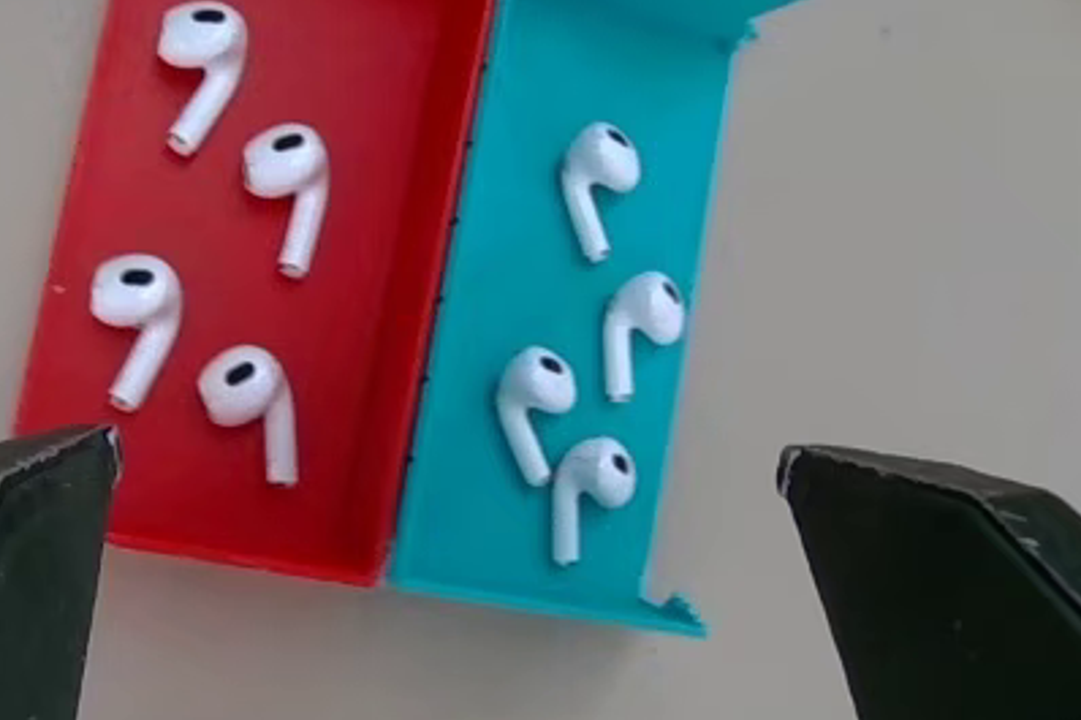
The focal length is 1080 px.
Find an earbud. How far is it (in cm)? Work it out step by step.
Pixel: (199, 33)
Opposite edges: (202, 1), (202, 139)
Apparent span = 139 - 1 = 138 px
Real span ≈ 2.8 cm
Depth = focal length * real span / apparent span = 1080 * 2.8 / 138 = 21.9 cm
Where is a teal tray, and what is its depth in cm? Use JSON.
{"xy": [623, 23], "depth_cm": 25.7}
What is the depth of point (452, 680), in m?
0.24
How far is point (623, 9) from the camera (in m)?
0.26
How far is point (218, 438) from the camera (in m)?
0.23
